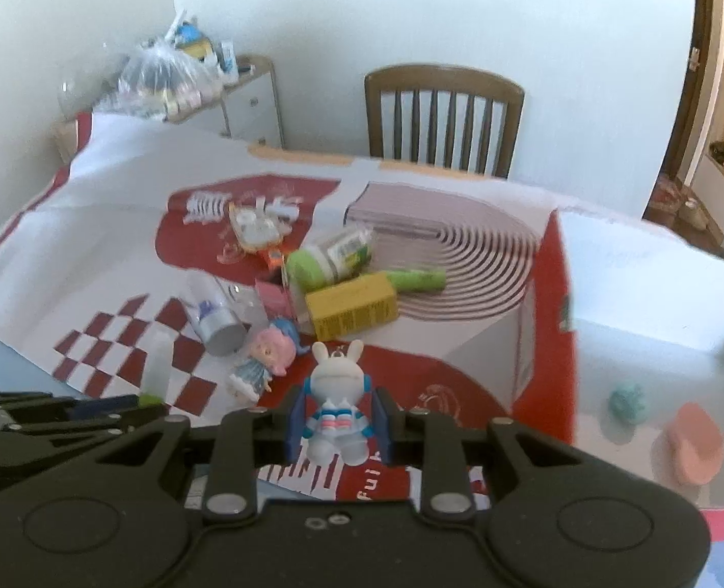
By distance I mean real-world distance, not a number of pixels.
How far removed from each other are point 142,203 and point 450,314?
0.46 meters

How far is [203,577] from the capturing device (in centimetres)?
3.7

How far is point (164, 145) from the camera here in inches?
24.40

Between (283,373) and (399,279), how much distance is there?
0.13 meters

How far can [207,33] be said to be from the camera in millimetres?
990

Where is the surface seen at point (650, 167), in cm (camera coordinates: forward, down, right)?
(92.4, -41.8, 94.8)

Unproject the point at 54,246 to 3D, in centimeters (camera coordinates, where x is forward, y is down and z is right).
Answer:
(44.4, -8.0, -47.4)

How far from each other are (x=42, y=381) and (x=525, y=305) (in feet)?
1.57

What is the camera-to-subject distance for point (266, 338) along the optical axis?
28.4 cm

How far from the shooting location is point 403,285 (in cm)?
34.2

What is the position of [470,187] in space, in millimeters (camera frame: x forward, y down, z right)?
(484, -144, 146)

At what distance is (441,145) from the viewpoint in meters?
1.11

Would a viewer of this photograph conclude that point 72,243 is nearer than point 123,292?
No

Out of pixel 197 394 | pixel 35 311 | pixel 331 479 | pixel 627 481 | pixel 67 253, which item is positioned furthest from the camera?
pixel 67 253

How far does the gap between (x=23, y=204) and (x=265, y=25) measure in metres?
0.88

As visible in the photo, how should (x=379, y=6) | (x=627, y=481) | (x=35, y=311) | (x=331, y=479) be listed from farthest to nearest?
(x=379, y=6), (x=35, y=311), (x=331, y=479), (x=627, y=481)

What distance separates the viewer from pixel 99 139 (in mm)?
611

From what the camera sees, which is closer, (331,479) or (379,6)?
(331,479)

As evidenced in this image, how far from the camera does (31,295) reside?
37.1 cm

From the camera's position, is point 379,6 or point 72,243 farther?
point 379,6

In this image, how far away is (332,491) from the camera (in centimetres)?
22.7

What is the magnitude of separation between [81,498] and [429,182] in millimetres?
503

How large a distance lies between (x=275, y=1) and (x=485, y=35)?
63.0 centimetres
